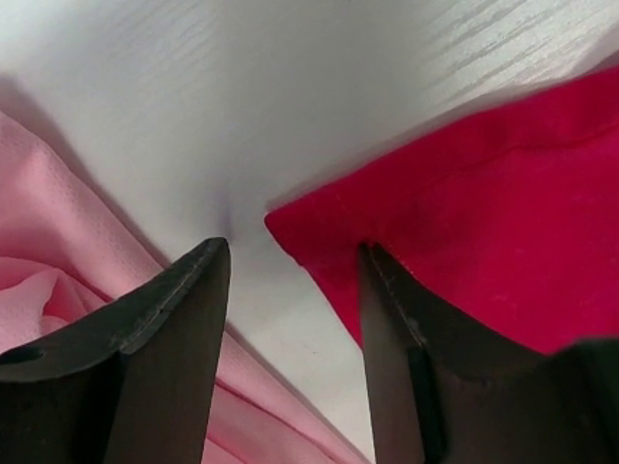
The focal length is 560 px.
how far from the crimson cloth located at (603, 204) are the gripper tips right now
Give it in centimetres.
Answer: approximately 7.7 cm
